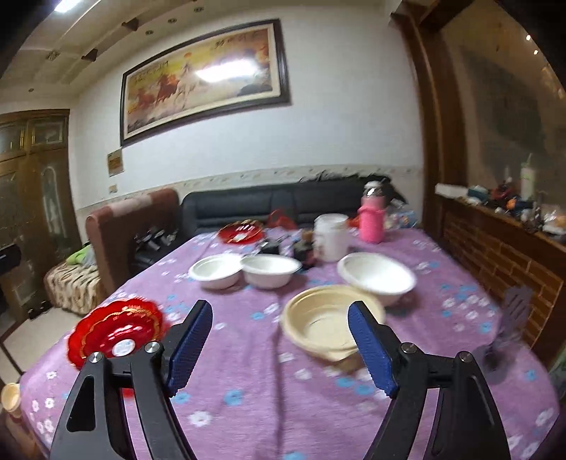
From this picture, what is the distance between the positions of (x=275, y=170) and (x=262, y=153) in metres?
0.188

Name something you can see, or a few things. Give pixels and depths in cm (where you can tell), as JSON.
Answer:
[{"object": "beige bowl", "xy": [322, 322], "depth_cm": 33.6}, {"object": "pink bottle", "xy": [371, 219], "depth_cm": 61.2}, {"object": "wooden partition", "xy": [495, 254]}, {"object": "white jar", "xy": [331, 237], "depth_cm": 53.2}]

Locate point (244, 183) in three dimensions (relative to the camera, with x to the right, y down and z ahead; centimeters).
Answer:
(-30.3, -53.2, 183.2)

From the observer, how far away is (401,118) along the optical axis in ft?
4.780

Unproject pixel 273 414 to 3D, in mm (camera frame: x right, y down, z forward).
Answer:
(-7, 190, 189)

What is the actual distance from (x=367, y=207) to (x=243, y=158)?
56.41 inches

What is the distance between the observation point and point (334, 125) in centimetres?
157.6

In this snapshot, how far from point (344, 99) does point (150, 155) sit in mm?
1946

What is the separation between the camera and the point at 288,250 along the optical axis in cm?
60.2

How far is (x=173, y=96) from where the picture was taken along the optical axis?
158.2 centimetres

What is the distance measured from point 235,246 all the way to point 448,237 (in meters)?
1.296

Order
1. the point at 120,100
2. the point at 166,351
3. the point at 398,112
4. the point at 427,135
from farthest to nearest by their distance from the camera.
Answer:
the point at 120,100 > the point at 398,112 > the point at 427,135 > the point at 166,351

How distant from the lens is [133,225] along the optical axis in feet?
4.295

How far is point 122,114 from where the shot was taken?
1.665 m

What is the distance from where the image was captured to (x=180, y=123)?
168.3 centimetres

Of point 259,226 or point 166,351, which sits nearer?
point 166,351

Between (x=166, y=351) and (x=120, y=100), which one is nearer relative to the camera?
(x=166, y=351)

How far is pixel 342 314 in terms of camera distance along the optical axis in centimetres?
33.9
